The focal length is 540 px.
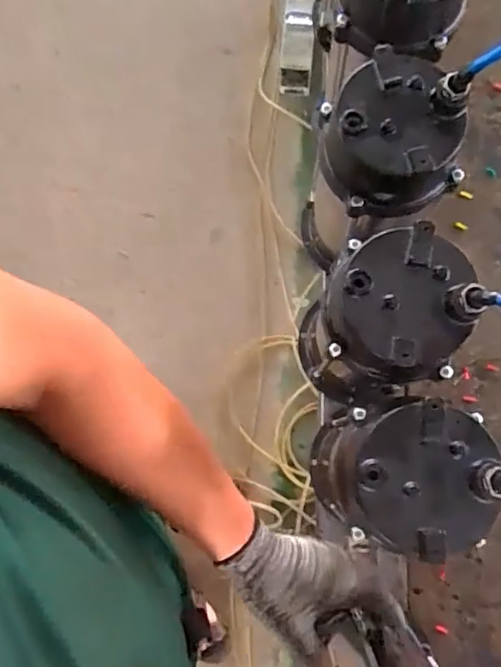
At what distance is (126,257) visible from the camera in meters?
1.56

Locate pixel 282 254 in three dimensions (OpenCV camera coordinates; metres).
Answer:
(0.093, -0.206, 1.428)

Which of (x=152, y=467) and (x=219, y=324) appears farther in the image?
(x=219, y=324)

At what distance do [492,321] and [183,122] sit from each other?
3.925ft

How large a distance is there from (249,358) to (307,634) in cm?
100.3

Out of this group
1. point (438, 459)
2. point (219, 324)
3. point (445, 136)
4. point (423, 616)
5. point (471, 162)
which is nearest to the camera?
point (438, 459)

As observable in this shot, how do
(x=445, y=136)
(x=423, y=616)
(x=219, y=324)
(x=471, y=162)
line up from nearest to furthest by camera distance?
1. (x=445, y=136)
2. (x=423, y=616)
3. (x=471, y=162)
4. (x=219, y=324)

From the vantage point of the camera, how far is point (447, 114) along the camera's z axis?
1.477 feet

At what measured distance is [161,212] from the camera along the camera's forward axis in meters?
1.54

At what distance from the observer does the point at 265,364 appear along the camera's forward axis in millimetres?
1427

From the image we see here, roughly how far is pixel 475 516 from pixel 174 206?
131.1 cm

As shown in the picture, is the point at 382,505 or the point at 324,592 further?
the point at 324,592

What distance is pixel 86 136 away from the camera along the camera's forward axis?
5.747 ft

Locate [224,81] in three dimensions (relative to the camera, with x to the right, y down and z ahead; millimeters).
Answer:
(-63, -723, 1583)

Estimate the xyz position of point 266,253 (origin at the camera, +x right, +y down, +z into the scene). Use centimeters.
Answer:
(5.3, -21.2, 144.2)

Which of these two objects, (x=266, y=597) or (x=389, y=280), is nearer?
(x=389, y=280)

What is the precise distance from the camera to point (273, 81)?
4.968ft

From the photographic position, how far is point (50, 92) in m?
1.75

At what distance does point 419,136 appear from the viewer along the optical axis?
1.470 ft

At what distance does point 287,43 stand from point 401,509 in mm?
1353

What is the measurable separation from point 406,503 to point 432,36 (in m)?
0.43

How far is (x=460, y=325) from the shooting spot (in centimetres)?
41.7

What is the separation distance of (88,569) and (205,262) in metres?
1.22
